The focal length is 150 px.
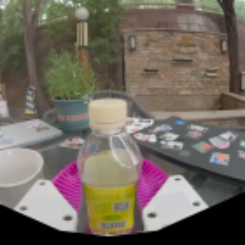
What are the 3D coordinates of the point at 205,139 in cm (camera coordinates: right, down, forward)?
(23.2, 5.5, 38.0)

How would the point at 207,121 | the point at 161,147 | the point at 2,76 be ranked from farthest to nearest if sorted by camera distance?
the point at 2,76
the point at 207,121
the point at 161,147

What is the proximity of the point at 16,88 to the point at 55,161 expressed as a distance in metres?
3.591

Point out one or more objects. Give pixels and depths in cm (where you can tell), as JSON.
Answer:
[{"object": "potted plant", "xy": [70, 77], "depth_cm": 48.6}, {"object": "clear plastic bottle", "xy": [109, 170]}, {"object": "white cup", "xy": [9, 174], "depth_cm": 17.2}]

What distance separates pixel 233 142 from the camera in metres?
0.323

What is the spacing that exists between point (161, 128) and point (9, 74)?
3.804 m

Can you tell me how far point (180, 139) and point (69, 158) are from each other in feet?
0.963

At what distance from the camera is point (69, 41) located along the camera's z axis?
254.7cm

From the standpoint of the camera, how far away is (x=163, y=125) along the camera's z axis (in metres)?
0.497

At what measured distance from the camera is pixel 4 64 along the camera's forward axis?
2.631m

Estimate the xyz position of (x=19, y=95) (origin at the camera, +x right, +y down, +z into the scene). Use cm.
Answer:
(-240.8, -55.6, 298.6)

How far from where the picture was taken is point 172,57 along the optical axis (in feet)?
9.288

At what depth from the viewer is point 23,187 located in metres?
0.125

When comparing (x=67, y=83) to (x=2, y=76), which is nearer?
(x=67, y=83)

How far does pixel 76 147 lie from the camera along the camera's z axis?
0.402 metres

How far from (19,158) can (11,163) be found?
0.059ft

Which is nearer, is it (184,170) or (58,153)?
(184,170)

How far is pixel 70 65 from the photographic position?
1.610ft
